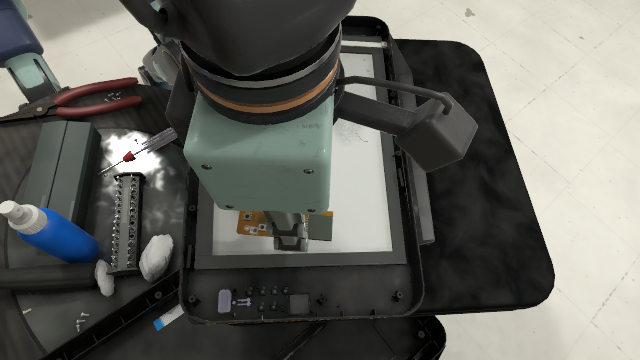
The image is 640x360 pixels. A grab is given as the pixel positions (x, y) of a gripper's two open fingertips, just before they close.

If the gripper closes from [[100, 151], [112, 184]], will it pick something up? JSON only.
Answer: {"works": false, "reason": "off_balance"}

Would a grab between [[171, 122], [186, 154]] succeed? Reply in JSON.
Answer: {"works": false, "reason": "slips"}

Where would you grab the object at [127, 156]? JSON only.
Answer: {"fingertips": [[137, 140], [138, 170]]}

